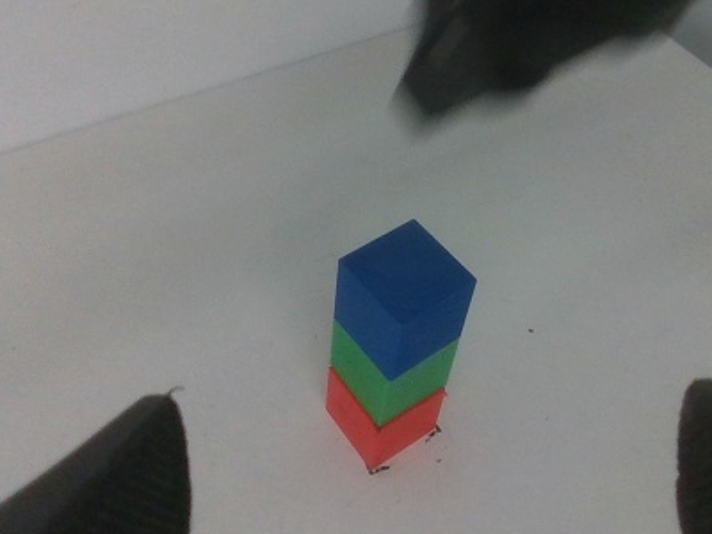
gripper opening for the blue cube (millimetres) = 67
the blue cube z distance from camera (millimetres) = 394
